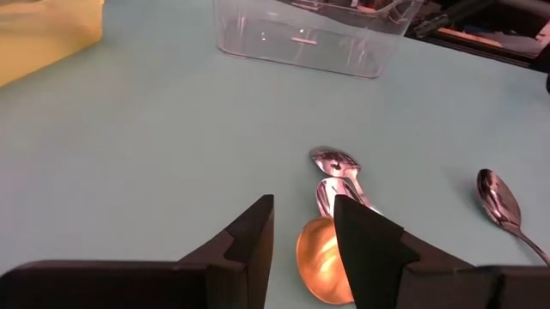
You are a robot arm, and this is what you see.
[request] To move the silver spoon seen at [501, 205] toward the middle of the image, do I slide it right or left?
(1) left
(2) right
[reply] (1)
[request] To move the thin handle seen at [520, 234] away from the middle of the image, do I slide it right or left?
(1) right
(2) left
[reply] (1)
